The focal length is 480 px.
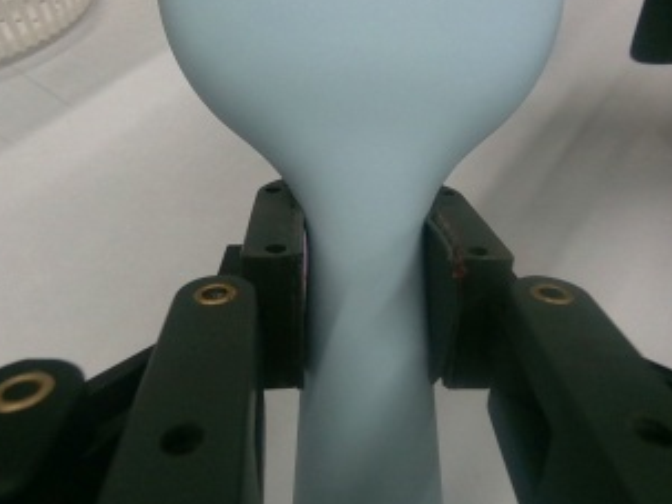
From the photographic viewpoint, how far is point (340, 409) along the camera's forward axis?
0.281 feet

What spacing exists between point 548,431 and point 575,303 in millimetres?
23

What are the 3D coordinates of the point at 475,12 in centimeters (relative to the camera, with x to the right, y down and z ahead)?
(2.1, -3.6, 7.1)

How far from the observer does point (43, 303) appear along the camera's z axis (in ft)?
0.56

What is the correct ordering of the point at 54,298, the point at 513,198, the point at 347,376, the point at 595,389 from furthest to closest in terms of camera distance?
the point at 513,198, the point at 54,298, the point at 347,376, the point at 595,389

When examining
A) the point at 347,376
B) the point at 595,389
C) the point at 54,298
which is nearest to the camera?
the point at 595,389

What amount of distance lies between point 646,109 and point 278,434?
9.55 inches

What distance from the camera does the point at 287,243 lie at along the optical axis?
8.3cm

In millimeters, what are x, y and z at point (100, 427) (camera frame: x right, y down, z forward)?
(-32, 24, 64)

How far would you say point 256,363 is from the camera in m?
0.07

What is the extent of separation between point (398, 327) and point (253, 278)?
29 millimetres

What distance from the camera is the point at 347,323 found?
90mm

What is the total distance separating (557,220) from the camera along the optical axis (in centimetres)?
20.7

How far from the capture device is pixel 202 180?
0.20 metres

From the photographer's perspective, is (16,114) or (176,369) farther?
(16,114)

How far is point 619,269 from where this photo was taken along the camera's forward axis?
197mm

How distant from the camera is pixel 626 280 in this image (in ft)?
0.64

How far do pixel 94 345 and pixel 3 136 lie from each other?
0.11 metres

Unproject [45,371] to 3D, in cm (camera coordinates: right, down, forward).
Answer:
(-3.8, 1.6, 6.2)

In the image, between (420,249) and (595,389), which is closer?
(595,389)

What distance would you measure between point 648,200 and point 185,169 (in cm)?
20.7

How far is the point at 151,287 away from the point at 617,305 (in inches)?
7.04
